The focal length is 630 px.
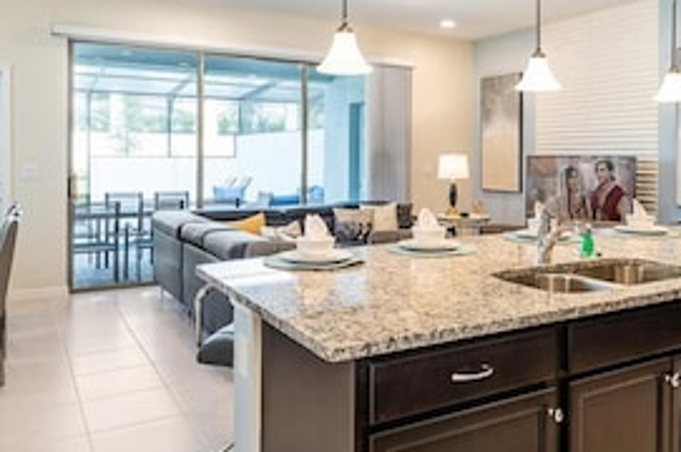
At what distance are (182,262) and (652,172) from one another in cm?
421

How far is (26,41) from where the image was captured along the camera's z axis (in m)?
5.74

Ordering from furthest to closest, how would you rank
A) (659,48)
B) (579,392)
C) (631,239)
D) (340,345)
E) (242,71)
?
(242,71)
(659,48)
(631,239)
(579,392)
(340,345)

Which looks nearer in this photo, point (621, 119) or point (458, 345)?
point (458, 345)

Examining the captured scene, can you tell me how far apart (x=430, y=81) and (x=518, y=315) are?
6524 millimetres

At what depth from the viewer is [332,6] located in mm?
6267

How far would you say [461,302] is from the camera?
175 centimetres

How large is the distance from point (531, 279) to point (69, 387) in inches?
110

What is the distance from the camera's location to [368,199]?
7610mm

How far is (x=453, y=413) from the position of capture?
1569 millimetres

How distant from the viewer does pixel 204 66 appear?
21.5 ft

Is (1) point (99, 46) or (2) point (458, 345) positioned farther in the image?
(1) point (99, 46)

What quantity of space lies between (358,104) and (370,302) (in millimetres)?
5971

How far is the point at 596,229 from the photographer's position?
345 centimetres

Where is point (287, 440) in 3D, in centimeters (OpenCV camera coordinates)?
(-13, 57, 181)

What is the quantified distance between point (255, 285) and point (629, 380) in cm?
115

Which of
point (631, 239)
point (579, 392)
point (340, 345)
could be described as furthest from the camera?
point (631, 239)

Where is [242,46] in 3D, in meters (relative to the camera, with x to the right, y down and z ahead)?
(-0.99, -1.92, 6.60)

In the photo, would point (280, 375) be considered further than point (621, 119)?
No

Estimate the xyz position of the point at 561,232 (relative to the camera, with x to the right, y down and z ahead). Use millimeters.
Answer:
(941, 16, 2596)

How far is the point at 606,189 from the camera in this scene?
19.3 feet

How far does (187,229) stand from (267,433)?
3.11 m

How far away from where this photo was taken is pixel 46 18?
19.0ft
